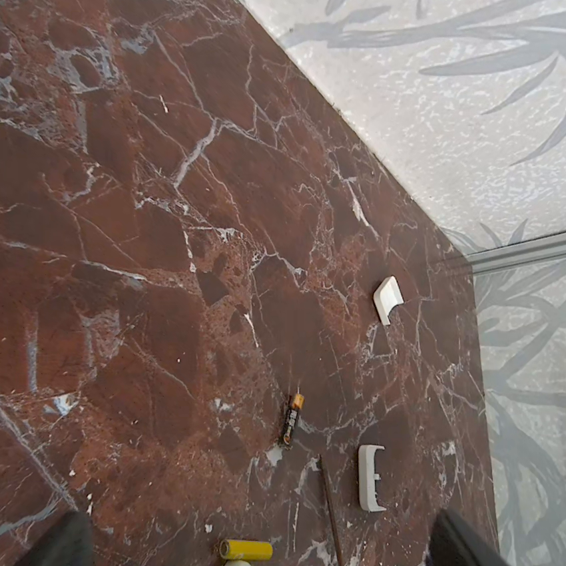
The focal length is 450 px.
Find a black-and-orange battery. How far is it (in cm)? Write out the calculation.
Pixel: (296, 401)
Edge pixels: (283, 445), (298, 393)
Size in pixels = √((298 - 283)² + (445 - 393)²) = 54 px
True size ≈ 4.1 cm
Depth = focal length · true size / size in pixels = 450 · 4.1 / 54 = 34.2 cm
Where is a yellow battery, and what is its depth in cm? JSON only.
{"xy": [234, 548], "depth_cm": 28.8}
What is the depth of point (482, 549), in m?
0.08
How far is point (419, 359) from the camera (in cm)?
59.5
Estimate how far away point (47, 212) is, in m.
0.24
